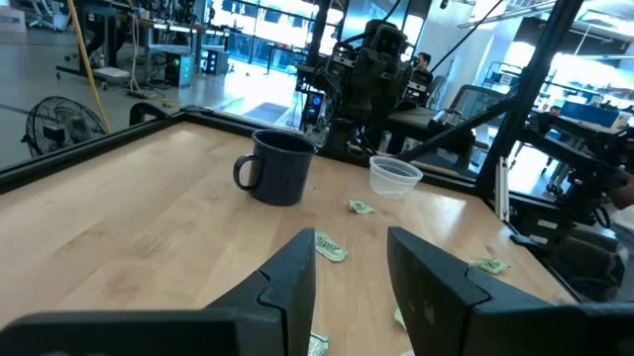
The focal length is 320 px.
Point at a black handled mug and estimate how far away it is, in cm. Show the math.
Location: (280, 157)
Endpoints: (241, 156), (306, 177)
Apparent size = sqrt((306 - 241)^2 + (177 - 156)^2) = 68 px
Physical size ≈ 10.1 cm
Depth = focal length * physical size / apparent size = 320 * 10.1 / 68 = 47.5 cm
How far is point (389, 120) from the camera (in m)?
1.19
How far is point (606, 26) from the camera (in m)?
3.72
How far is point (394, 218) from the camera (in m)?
0.55
